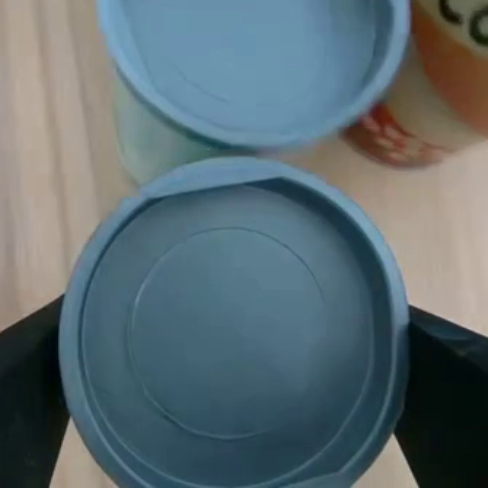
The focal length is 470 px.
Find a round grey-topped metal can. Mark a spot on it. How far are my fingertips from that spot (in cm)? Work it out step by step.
Where the fingertips would meet: at (230, 308), depth ≈ 10.9 cm
Round grey-topped metal can: at (233, 321), depth ≈ 9.1 cm
Forward = object depth - fingertip depth = 9.1 - 10.9 = -1.8 cm
Right of the fingertips ≈ -0.1 cm
Down from the fingertips ≈ -0.1 cm
Distance = √(forward² + right² + down²) = √((-1.8)² + (-0.1)² + (-0.1)²) = 1.8 cm
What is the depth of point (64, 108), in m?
0.219
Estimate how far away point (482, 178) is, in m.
0.190
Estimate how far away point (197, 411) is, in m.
0.088
